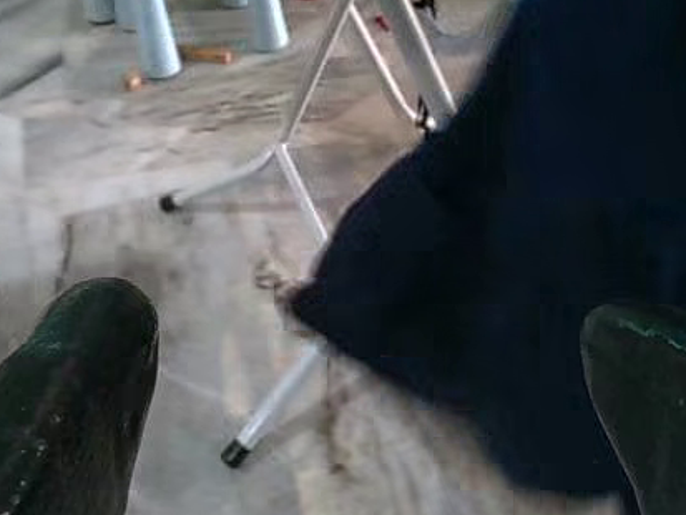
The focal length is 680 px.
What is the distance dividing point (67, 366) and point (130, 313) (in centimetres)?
1.7

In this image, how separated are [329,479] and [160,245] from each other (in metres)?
0.506

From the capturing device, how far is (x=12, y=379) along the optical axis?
7.1 cm

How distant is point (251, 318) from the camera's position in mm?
1017

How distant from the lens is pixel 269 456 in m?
0.863

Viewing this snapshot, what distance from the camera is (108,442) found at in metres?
0.077

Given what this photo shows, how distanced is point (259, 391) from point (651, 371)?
876mm

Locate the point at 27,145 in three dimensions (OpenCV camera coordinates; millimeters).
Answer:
(-621, -220, 1323)

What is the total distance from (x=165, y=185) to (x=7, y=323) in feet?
1.205

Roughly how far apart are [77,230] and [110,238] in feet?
0.216

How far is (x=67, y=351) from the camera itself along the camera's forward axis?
0.246 ft

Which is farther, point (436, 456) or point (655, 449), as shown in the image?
point (436, 456)

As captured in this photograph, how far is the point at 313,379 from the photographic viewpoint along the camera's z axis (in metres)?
0.940

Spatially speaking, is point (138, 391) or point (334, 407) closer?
point (138, 391)

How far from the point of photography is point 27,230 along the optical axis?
45.65 inches

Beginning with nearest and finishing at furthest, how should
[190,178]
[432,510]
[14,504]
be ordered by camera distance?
1. [14,504]
2. [432,510]
3. [190,178]

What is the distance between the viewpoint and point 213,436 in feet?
2.893

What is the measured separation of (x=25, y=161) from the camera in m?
1.286

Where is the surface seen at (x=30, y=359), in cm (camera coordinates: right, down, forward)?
(-3.5, 1.1, 7.5)

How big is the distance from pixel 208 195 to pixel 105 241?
19.6cm

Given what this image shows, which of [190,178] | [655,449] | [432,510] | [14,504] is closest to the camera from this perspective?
[14,504]

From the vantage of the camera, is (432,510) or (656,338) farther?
(432,510)

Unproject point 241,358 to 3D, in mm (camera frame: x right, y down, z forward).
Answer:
(-145, 145, 966)
